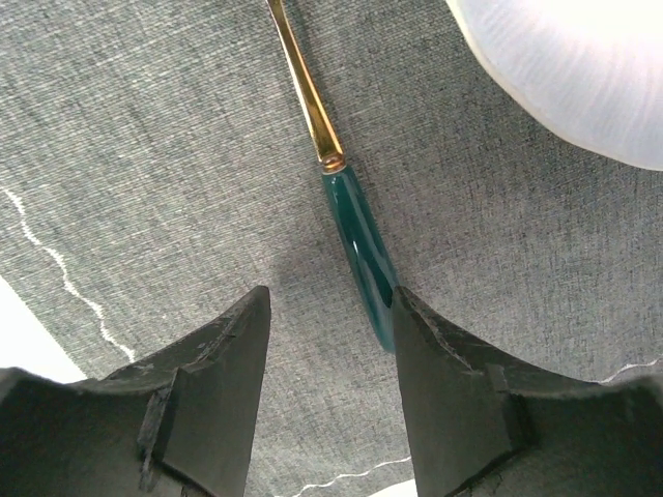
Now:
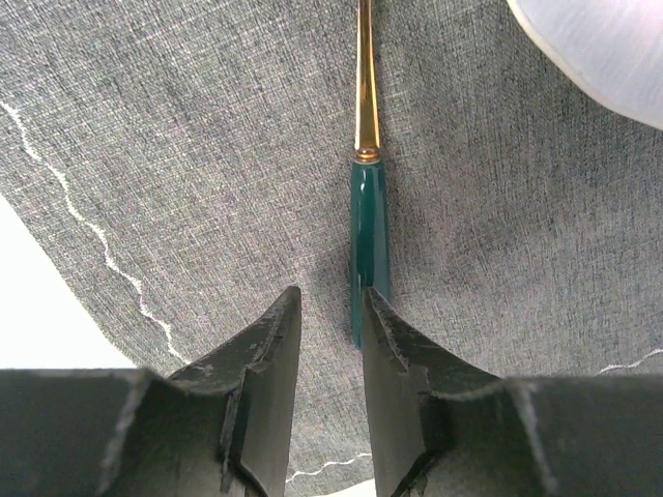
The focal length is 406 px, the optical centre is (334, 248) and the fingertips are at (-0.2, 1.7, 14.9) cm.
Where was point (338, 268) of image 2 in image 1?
[304, 285]
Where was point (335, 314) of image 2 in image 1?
[306, 328]
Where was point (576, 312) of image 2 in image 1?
[552, 330]
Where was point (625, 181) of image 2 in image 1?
[598, 203]
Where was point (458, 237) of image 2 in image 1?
[433, 248]
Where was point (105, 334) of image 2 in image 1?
[68, 355]
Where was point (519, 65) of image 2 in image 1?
[481, 91]
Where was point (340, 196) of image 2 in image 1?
[303, 218]
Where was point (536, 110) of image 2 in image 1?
[503, 134]
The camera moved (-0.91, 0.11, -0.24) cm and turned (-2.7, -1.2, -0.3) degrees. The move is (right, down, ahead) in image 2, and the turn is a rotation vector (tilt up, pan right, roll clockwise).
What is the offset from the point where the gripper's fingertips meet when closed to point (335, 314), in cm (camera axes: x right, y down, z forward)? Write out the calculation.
Same point in image 1: (306, 328)
Lens distortion: small
With the camera's turn undone = (306, 328) rotated by (2.7, 1.2, 0.3) degrees = (314, 308)
Parallax in x = 314 - 335 = -21 px
Pixels from centre = 314 - 334 = -20 px
Depth = (focal length * move right - pixels from centre * move ahead) / parallax = (406 * (-0.91) - (-20) * (-0.24)) / (-21) = (-369.46 - 4.8) / (-21) = -374.26 / (-21) = 17.8 cm
Right of the camera = (x - centre x) * depth / focal length = (335 - 334) * 17.8 / 406 = 0.0 cm
Down from the camera = (y - centre y) * depth / focal length = (314 - 248) * 17.8 / 406 = 2.9 cm
Offset = (right, down, depth) - fingertips = (0.0, 2.9, 17.8) - (-0.2, 1.7, 14.9) = (0.2, 1.2, 2.9) cm
Between the fingers? no
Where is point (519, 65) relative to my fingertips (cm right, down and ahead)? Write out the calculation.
Same point in image 1: (481, 91)
Lens distortion: small
With the camera's turn undone = (481, 91) rotated by (2.7, 1.2, 0.3) degrees = (495, 68)
Parallax in x = 495 - 519 = -24 px
Pixels from centre = 495 - 334 = 161 px
Depth = (focal length * move right - pixels from centre * move ahead) / parallax = (406 * (-0.91) - 161 * (-0.24)) / (-24) = (-369.46 - (-38.64)) / (-24) = -330.82 / (-24) = 13.8 cm
Right of the camera = (x - centre x) * depth / focal length = (519 - 334) * 13.8 / 406 = 6.3 cm
Down from the camera = (y - centre y) * depth / focal length = (65 - 248) * 13.8 / 406 = -6.2 cm
Offset = (right, down, depth) - fingertips = (6.3, -6.2, 13.8) - (-0.2, 1.7, 14.9) = (6.5, -7.9, -1.1) cm
Between the fingers? no
